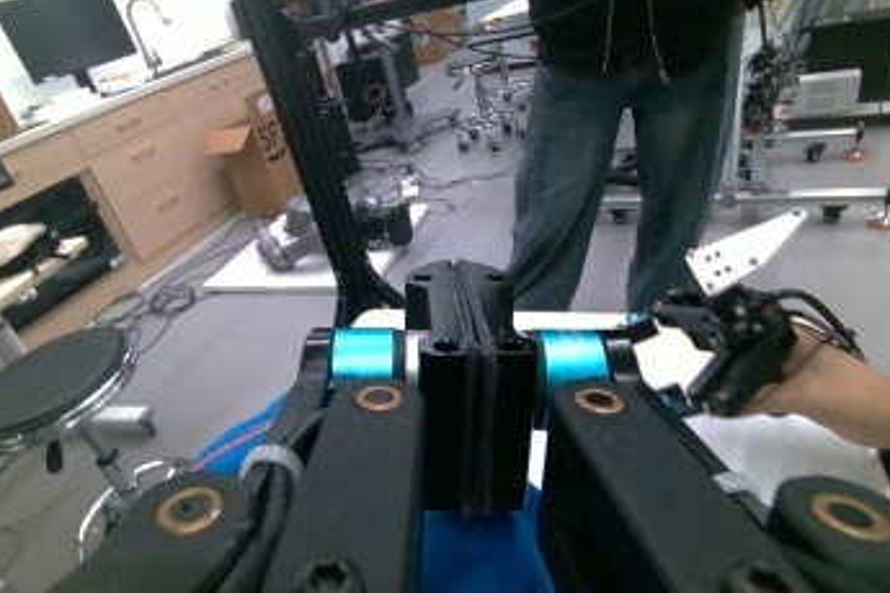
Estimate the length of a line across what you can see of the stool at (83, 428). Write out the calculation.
Actual size ≈ 36.9 cm
Edge pixels: (11, 363), (139, 479)
Size in pixels = √((139 − 11)² + (479 − 363)²) = 173 px
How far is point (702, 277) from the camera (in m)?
0.403
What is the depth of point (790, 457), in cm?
47.2
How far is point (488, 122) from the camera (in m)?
3.316
